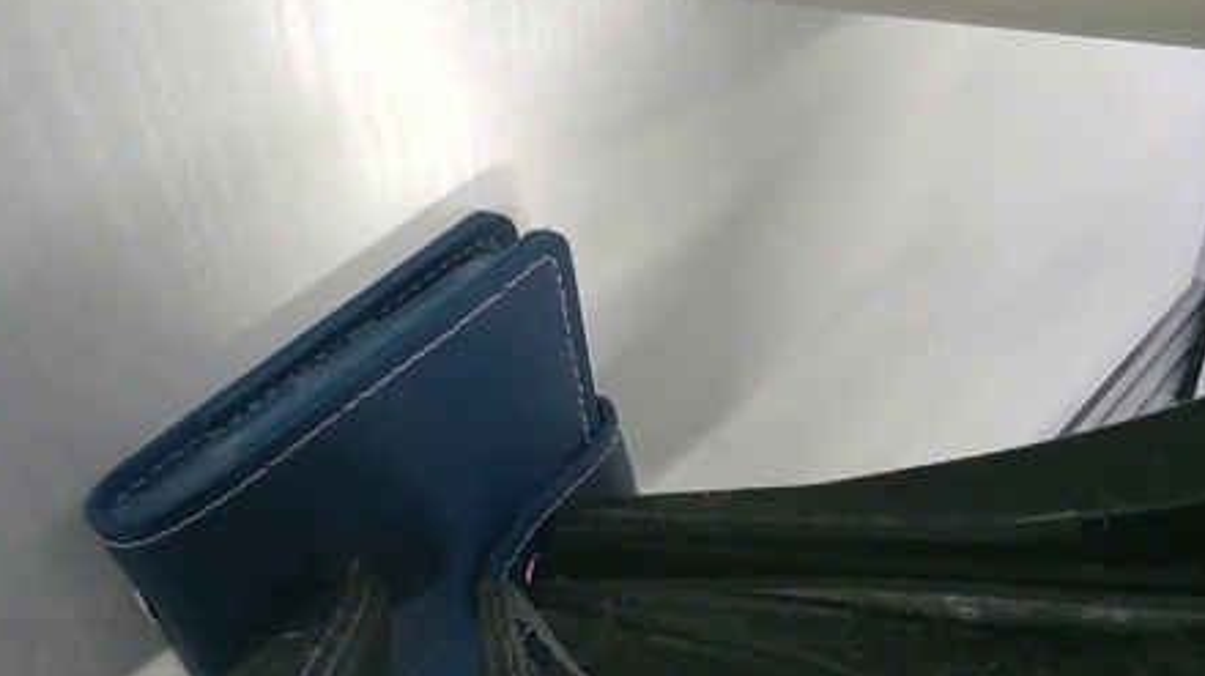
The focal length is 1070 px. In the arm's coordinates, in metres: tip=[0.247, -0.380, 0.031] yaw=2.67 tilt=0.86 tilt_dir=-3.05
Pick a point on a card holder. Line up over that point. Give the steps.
Card holder: pixel (351, 452)
Spot straight below the gripper: (359, 546)
Error right in the image ≈ -0.001 m
Error up in the image ≈ 0.015 m
Image right, in the arm's axes = (cos(yaw), sin(yaw)) = (cos(2.67), sin(2.67)) = (-0.891, 0.454)
Image up, in the arm's axes = (-sin(yaw), cos(yaw)) = (-0.454, -0.891)
Move = error right * image right + error up * image up = -0.001 * (-0.891, 0.454) + 0.015 * (-0.454, -0.891) = (-0.006, -0.014) m
New position = tip + move = (0.247, -0.380) + (-0.006, -0.014) = (0.241, -0.394) m
Length of the move = sqrt((-0.006)^2 + (-0.014)^2) = 0.015 m
Lined up already (within 0.02 m)? 0.015 < 0.02, so yes
